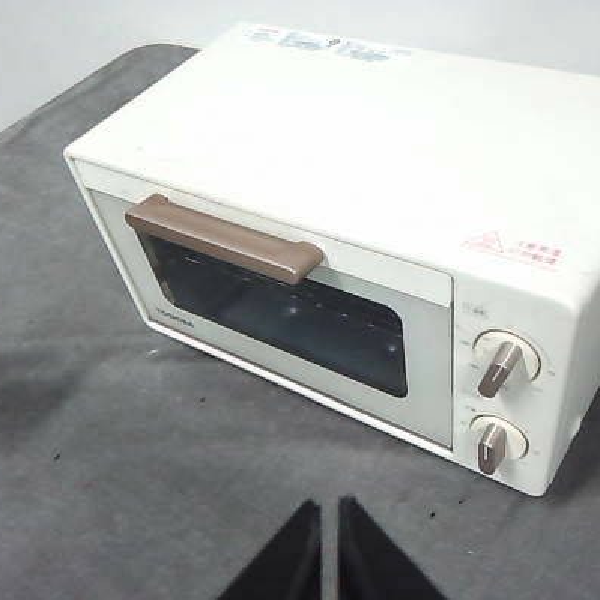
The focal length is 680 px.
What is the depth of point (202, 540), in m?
0.485
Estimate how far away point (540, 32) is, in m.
0.732
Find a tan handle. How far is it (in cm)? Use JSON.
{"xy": [272, 256], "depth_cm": 38.4}
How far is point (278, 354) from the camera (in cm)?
51.9
